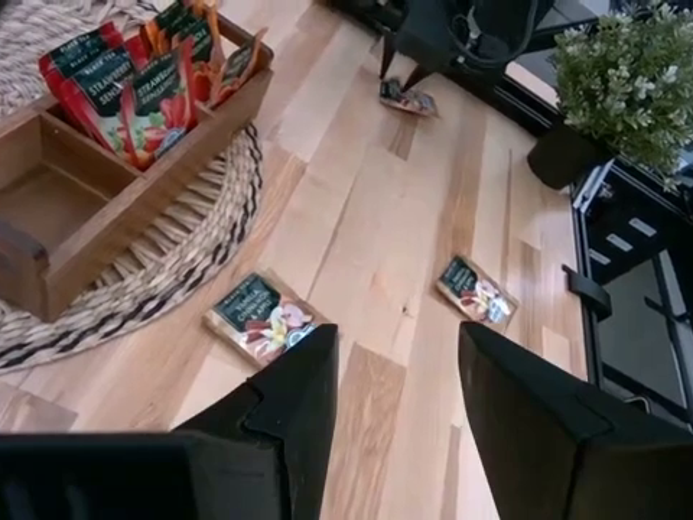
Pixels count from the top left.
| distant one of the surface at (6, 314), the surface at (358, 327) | surface at (358, 327) |
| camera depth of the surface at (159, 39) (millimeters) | 305 |
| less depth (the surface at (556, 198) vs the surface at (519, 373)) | surface at (519, 373) |
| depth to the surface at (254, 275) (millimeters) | 330 |
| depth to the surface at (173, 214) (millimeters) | 327 |
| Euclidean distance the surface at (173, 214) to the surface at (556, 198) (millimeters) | 469 |
